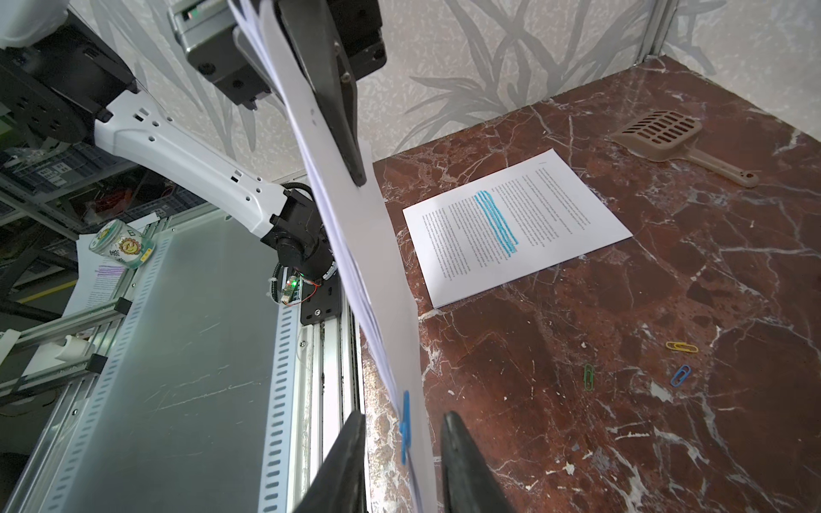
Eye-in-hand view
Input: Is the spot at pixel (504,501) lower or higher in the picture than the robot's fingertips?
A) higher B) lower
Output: B)
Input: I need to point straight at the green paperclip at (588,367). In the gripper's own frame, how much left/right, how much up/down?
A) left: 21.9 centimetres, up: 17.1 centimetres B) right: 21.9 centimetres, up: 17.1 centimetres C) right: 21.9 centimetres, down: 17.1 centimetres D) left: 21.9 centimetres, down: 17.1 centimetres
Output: C)
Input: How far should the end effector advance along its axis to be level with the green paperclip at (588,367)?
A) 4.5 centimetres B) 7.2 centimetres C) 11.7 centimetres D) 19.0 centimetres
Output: D)
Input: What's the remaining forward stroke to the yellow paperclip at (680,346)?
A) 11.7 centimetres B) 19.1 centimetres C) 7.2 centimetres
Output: B)
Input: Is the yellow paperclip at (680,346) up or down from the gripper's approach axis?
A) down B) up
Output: A)
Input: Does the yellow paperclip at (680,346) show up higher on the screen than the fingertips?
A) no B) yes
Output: B)
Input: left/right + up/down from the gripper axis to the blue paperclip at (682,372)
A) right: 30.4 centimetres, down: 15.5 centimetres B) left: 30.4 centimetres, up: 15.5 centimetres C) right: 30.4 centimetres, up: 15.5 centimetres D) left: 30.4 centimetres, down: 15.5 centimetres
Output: A)
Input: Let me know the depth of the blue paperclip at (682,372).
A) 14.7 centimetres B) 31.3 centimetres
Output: B)
